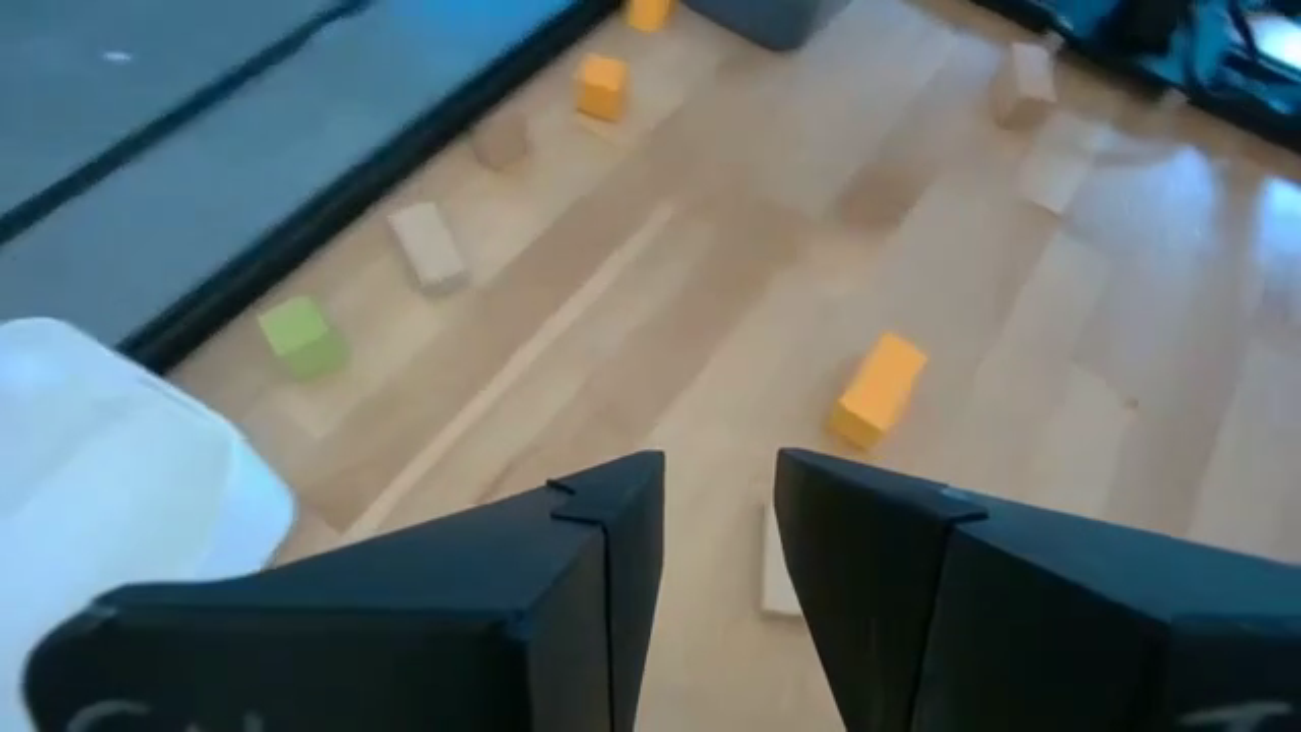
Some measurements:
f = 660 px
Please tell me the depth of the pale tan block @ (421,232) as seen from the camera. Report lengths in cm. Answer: About 41.6 centimeters
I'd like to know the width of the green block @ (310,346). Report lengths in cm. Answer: About 4.4 centimeters
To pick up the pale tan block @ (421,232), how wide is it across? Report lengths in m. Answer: About 0.030 meters
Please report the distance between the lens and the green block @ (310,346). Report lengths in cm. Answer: About 36.2 centimeters
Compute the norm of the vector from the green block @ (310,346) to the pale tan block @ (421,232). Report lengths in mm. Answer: About 101 millimeters
